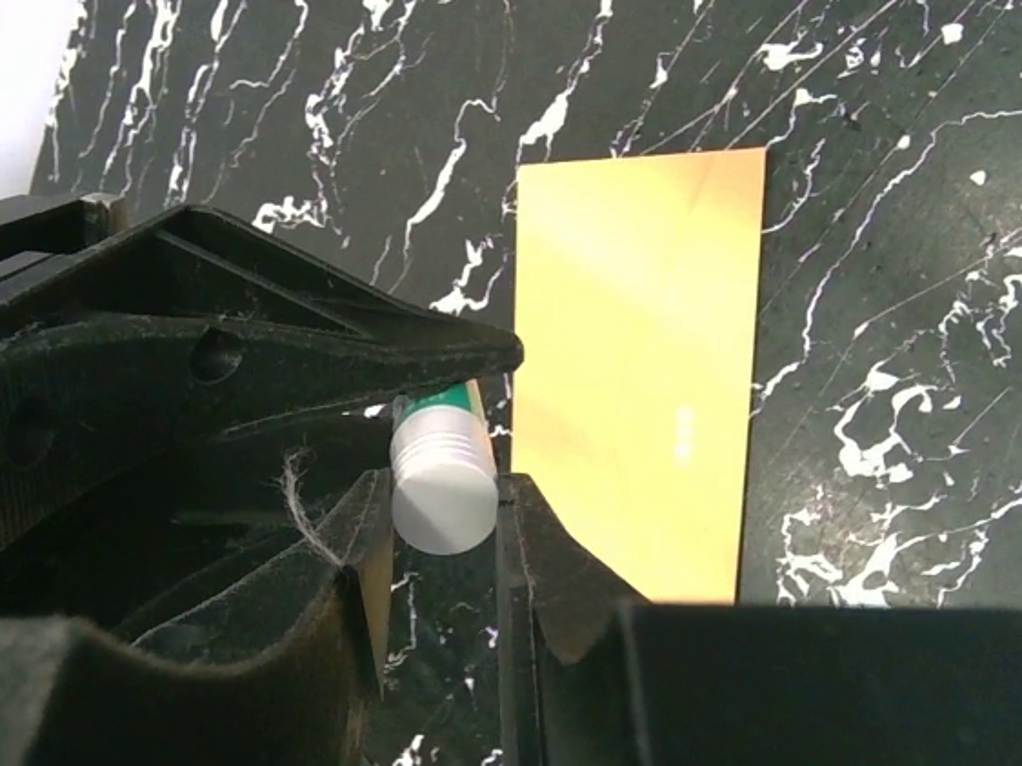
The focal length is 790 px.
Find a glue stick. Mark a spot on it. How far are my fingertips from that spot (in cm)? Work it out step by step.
Where the fingertips would meet: at (445, 489), depth ≈ 14.9 cm
Glue stick: at (439, 446), depth ≈ 14.2 cm
Forward = object depth - fingertip depth = 14.2 - 14.9 = -0.7 cm
Right of the fingertips ≈ -0.1 cm
Down from the fingertips ≈ -0.8 cm
Distance = √(forward² + right² + down²) = √((-0.7)² + (-0.1)² + (-0.8)²) = 1.1 cm
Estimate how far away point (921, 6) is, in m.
0.26
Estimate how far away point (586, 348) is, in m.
0.35
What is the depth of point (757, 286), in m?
0.30
